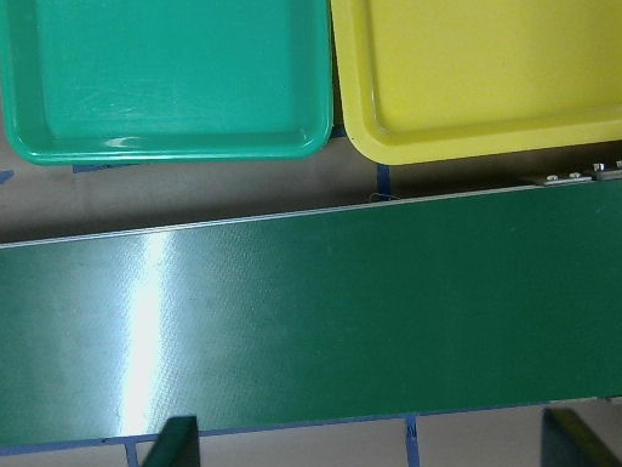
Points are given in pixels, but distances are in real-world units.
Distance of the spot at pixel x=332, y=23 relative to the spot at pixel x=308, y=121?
roughly 7.3cm
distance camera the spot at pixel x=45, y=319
41.4cm, roughly.
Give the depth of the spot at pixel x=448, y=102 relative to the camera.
42.7cm or so.
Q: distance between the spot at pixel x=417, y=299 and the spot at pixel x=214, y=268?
Around 14.4cm.
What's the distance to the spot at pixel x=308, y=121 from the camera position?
It's about 42.8cm away.
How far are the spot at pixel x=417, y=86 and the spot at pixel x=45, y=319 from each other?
Best guess: 32.4cm.
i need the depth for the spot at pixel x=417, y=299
Depth: 38.9cm.
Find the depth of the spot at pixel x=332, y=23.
Roughly 40.4cm from the viewpoint.
